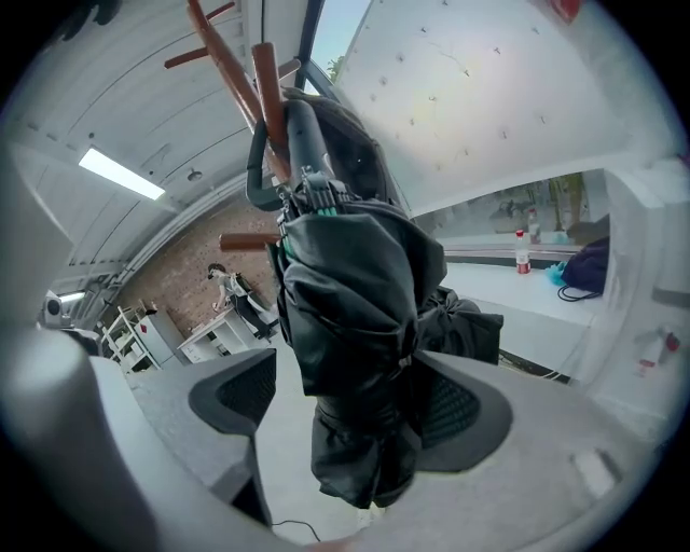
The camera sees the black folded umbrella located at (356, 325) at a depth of 77 millimetres.
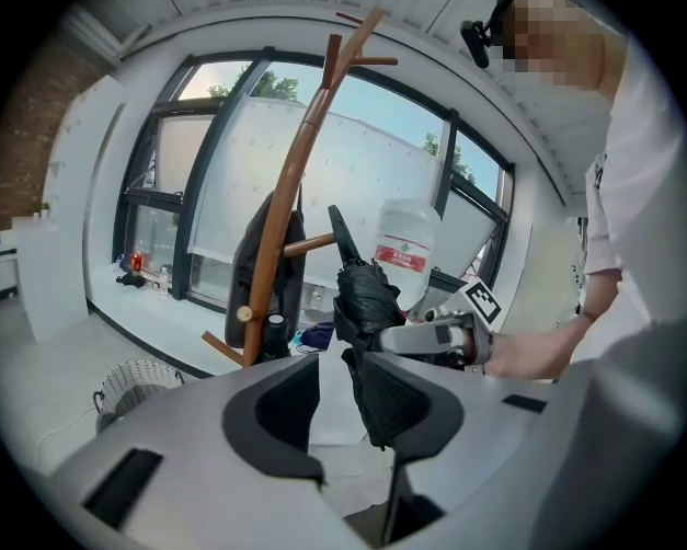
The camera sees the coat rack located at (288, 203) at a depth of 211 millimetres.
